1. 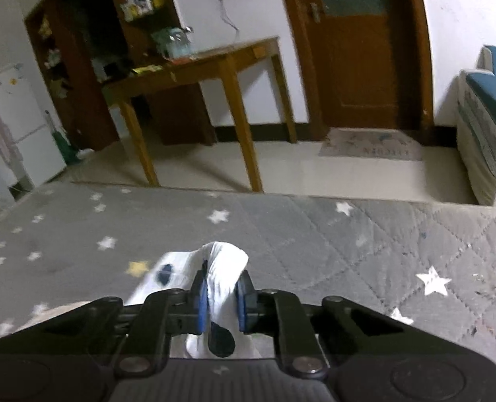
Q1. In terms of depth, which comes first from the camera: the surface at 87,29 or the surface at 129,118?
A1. surface at 129,118

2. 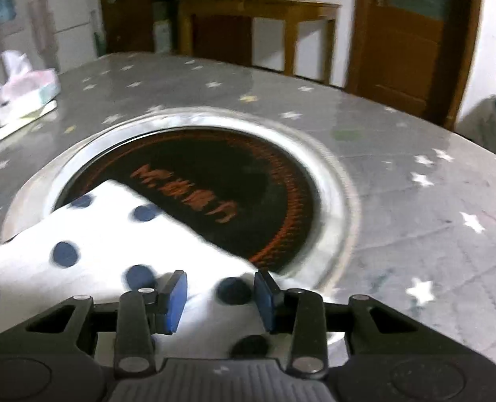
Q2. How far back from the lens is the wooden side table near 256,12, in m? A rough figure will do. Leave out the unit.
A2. 1.3

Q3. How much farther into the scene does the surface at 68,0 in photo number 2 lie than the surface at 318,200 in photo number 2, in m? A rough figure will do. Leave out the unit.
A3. 1.9

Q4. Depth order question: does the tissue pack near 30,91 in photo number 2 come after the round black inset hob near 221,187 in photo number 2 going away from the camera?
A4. Yep.

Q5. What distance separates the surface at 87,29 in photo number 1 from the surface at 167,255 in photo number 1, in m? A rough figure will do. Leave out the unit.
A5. 3.8

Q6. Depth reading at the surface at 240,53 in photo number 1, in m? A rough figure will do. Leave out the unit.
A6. 1.3

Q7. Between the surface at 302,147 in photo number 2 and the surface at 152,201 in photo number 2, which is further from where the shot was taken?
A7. surface at 302,147 in photo number 2

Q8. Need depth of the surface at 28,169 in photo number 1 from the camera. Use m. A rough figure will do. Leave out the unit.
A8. 2.5

